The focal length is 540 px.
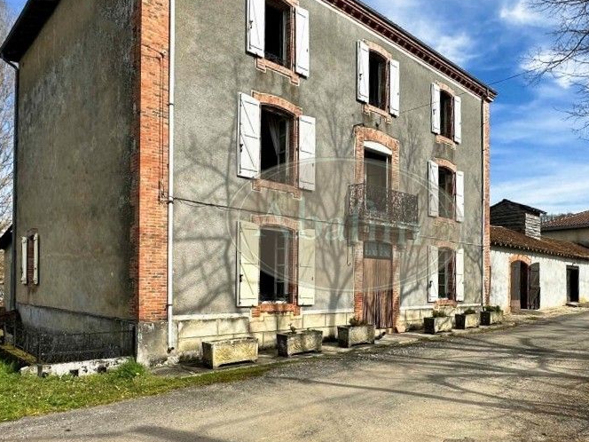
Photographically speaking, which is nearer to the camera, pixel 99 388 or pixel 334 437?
pixel 334 437

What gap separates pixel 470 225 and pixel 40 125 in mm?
13208

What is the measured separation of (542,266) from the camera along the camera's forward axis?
24.0 m

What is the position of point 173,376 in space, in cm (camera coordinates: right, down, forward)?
(-178, 228, 848)

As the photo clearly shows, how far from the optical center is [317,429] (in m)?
5.68

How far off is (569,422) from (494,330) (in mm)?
9506

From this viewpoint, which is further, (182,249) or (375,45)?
(375,45)

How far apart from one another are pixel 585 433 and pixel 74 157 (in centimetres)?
1049

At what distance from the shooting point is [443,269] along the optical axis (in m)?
16.6

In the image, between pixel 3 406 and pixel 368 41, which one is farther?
pixel 368 41

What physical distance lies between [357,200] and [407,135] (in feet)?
10.8

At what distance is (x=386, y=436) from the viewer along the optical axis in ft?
17.8

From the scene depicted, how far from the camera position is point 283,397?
710 centimetres

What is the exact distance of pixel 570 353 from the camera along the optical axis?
1089cm

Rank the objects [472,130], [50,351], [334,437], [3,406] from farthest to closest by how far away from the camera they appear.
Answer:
[472,130], [50,351], [3,406], [334,437]

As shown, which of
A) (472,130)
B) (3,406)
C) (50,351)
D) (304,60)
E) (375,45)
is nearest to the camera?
(3,406)

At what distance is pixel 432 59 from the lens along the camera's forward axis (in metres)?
16.1

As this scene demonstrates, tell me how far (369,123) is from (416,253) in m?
4.02

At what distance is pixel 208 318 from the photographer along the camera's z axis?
992 centimetres

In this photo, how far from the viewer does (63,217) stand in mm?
12380

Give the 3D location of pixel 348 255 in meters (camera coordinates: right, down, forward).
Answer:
(1.31, 0.77, 13.00)

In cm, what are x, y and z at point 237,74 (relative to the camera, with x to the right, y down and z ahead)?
(-111, -291, 1049)

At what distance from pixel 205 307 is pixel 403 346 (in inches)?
176
